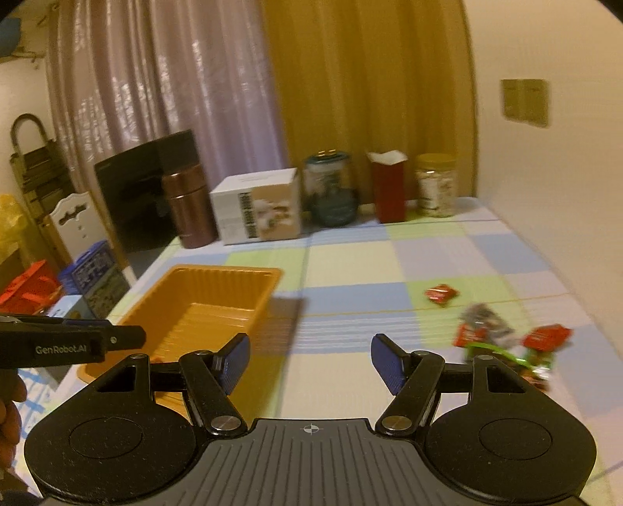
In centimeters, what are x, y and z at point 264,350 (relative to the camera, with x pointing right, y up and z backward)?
(-6.1, -10.9, -38.1)

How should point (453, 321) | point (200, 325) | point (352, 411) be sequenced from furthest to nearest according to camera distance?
point (200, 325), point (453, 321), point (352, 411)

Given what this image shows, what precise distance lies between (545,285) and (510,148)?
0.32 m

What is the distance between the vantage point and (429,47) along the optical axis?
1.694 ft

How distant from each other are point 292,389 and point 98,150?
206.7cm

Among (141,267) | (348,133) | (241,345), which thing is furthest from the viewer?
(141,267)

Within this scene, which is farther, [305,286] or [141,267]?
[141,267]

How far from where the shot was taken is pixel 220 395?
0.224ft

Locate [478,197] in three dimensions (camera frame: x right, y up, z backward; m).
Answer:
(0.473, 0.203, -0.698)

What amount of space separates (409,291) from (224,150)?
4.728 feet

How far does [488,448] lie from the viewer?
43 millimetres

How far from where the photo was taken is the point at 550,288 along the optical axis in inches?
14.34

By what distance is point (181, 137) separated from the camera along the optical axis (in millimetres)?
910

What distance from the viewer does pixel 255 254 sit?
618mm

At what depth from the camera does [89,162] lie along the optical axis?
5.023 ft

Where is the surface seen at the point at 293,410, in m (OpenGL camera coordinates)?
(-0.017, -0.155, -0.293)

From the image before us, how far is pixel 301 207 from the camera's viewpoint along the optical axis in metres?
0.68

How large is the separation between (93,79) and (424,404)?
7.299 feet

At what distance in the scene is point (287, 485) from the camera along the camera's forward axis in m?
0.04

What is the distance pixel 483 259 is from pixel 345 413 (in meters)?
0.38

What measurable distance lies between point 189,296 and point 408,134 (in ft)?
2.07

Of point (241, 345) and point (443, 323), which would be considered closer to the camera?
point (241, 345)

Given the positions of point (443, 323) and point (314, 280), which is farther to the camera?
point (314, 280)
